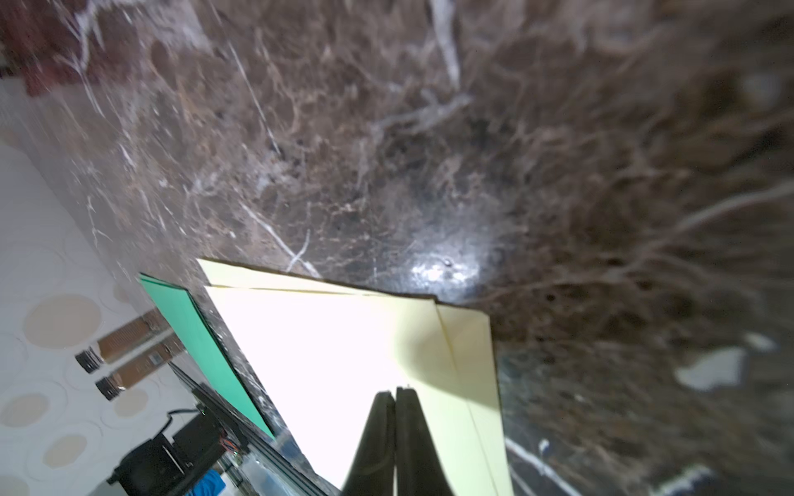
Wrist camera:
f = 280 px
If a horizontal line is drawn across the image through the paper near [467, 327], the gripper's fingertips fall below it.
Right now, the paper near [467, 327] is 3.9 cm from the gripper tips.
